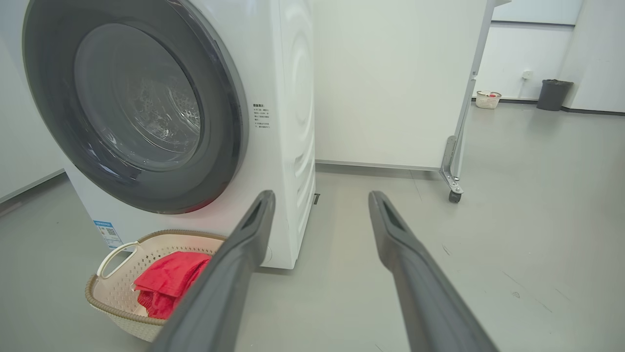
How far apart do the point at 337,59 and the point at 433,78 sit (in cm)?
36.5

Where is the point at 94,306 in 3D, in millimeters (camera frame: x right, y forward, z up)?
(-389, 414, -198)

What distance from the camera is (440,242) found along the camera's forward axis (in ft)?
2.440

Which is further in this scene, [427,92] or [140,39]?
[427,92]

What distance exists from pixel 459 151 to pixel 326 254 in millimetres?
732

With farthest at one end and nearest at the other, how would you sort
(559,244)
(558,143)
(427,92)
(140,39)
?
(558,143) → (427,92) → (559,244) → (140,39)

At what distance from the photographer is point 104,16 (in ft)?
1.207

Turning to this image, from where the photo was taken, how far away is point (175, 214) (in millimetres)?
579

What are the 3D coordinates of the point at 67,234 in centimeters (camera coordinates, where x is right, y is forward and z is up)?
(-86.8, 81.9, -13.6)

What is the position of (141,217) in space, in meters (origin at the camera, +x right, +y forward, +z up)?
(-0.432, 0.602, -0.054)

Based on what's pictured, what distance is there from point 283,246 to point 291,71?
1.306 ft

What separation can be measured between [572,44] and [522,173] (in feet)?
8.870

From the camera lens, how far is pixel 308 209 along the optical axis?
0.852 meters

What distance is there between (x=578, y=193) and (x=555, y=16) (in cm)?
278.2

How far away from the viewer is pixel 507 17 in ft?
8.039

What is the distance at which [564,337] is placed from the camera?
470 millimetres

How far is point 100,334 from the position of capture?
0.515 meters

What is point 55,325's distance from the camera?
20.78 inches

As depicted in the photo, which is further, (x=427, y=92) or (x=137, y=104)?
(x=427, y=92)

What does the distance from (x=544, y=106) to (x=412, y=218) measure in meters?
2.871

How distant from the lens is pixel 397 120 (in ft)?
3.207

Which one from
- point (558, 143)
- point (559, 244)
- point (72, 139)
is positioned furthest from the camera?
point (558, 143)
